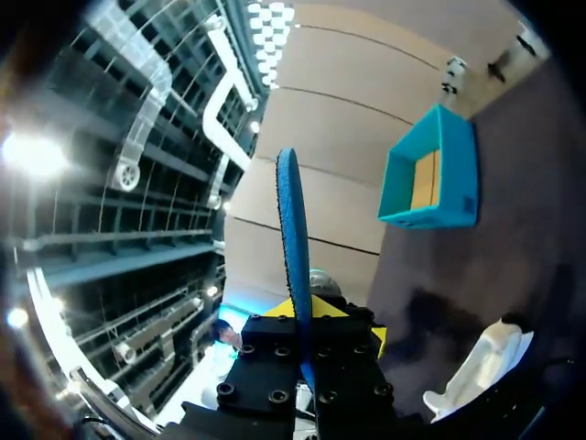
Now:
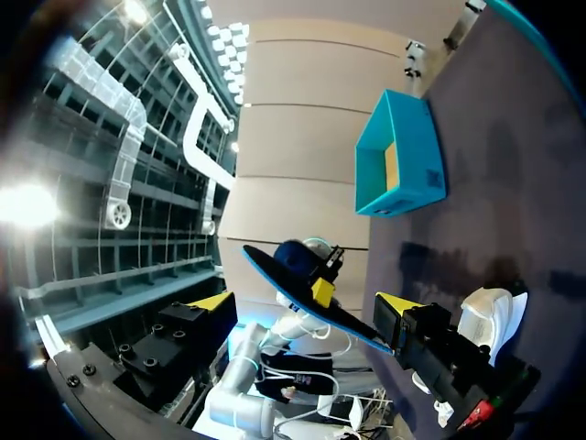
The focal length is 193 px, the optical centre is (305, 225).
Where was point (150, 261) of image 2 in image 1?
[151, 227]
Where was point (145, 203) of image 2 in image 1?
[155, 168]
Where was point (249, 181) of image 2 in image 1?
[266, 164]
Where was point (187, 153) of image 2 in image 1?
[206, 125]
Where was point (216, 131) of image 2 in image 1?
[238, 108]
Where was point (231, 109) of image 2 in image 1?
[257, 88]
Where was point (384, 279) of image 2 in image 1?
[391, 289]
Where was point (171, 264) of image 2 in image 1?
[171, 232]
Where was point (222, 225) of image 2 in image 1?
[231, 204]
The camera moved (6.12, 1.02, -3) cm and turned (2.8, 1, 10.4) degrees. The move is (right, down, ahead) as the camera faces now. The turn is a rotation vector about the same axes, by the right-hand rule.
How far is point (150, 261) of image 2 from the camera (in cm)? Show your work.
Match in image 1: (151, 227)
Lens distortion: too large to triangulate
Depth by eye: about 382.2 cm
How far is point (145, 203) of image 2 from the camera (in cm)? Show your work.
Match in image 1: (155, 168)
Lens distortion: too large to triangulate
Depth by eye: about 345.3 cm
